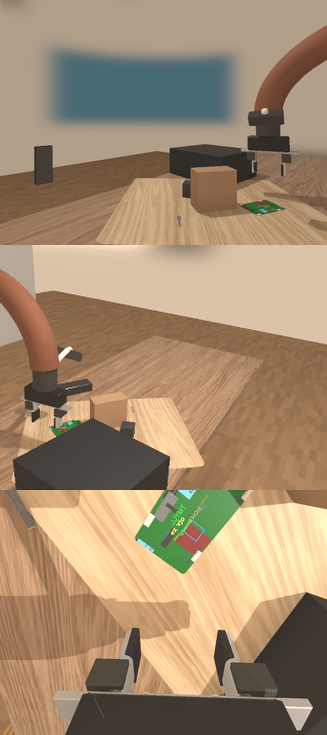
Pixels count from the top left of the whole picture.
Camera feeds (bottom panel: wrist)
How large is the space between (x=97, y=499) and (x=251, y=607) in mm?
167

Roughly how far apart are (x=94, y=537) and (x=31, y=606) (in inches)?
4.23

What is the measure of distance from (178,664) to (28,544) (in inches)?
7.73

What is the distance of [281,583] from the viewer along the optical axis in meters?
0.200

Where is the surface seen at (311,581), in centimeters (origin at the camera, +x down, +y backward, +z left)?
(-2.8, -19.7, -13.3)

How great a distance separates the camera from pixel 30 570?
0.210 m

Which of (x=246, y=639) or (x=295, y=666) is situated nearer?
(x=295, y=666)

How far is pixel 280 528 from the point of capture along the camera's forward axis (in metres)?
0.176

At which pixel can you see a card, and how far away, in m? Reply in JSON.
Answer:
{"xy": [187, 523], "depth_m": 0.178}

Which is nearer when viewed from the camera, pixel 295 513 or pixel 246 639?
pixel 295 513

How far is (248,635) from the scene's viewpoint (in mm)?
232

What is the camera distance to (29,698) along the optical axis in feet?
1.027

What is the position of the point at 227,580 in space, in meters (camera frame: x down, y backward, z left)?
(-0.029, -0.202, -0.059)

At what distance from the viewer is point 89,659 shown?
0.873 feet

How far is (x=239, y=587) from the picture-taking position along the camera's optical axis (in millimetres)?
204

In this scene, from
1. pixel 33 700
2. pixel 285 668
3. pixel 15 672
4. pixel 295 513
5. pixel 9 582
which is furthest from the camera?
pixel 33 700

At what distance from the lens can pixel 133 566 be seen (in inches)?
7.89

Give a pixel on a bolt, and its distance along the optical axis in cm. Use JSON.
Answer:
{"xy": [20, 508], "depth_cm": 17.1}

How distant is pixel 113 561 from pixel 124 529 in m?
0.030
